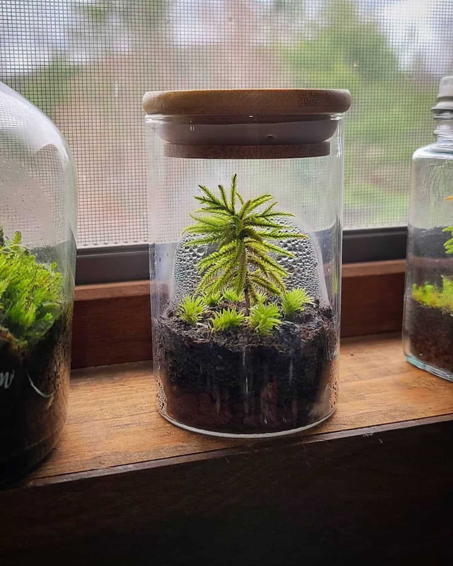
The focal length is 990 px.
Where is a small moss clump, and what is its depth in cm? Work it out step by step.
Pixel: (264, 319)
Opposite edges: (251, 328), (278, 307)
Apparent size = √((278 - 251)² + (328 - 307)²) = 34 px
Real size ≈ 1.5 cm
Depth = focal length × real size / apparent size = 990 × 1.5 / 34 = 43.7 cm
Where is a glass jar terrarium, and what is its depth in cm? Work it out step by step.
Pixel: (245, 256)
Opposite edges: (245, 92), (245, 434)
Apparent size = 434 - 92 = 342 px
Real size ≈ 15.8 cm
Depth = focal length × real size / apparent size = 990 × 15.8 / 342 = 45.7 cm
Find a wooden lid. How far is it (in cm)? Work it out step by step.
Pixel: (248, 102)
Opposite edges: (142, 103), (350, 100)
Apparent size = √((350 - 142)² + (103 - 100)²) = 208 px
Real size ≈ 9.0 cm
Depth = focal length × real size / apparent size = 990 × 9.0 / 208 = 42.8 cm
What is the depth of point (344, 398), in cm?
50.4
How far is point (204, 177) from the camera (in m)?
0.48
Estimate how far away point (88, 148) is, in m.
0.54
